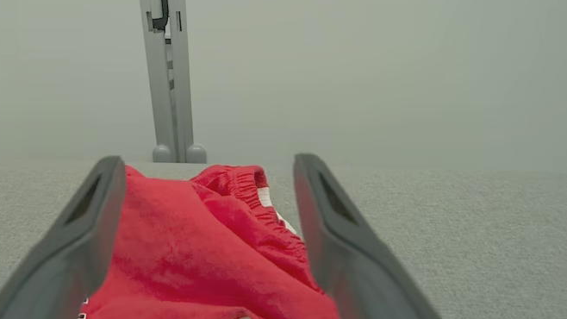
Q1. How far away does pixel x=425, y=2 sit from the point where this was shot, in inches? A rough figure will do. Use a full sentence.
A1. In this image, the depth of pixel x=425, y=2 is roughly 28 in.

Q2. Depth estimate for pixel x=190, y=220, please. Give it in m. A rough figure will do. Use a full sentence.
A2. Pixel x=190, y=220 lies at roughly 0.25 m from the camera.

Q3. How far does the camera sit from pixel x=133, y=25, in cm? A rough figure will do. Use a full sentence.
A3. The z-distance from the camera to pixel x=133, y=25 is 71 cm.

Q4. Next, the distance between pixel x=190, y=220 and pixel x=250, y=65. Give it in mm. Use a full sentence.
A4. Measured in 3D, the distance from pixel x=190, y=220 to pixel x=250, y=65 is 543 mm.

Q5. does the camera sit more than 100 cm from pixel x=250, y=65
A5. Nope

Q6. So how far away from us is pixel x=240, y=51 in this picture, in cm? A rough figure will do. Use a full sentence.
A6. Seen from the camera, pixel x=240, y=51 lies at a depth of 74 cm.

